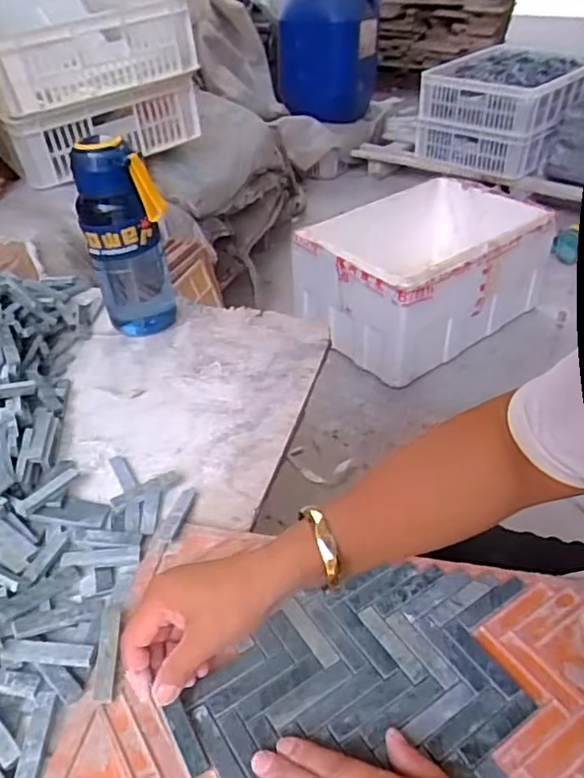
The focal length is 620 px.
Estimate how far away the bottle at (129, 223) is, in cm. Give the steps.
Edges: (112, 137), (137, 336)
True span ≈ 22.8 cm
Apparent span = √((137 - 112)² + (336 - 137)²) = 201 px
Distance from the camera = focal length × true span / apparent span = 620 × 22.8 / 201 = 70.3 cm
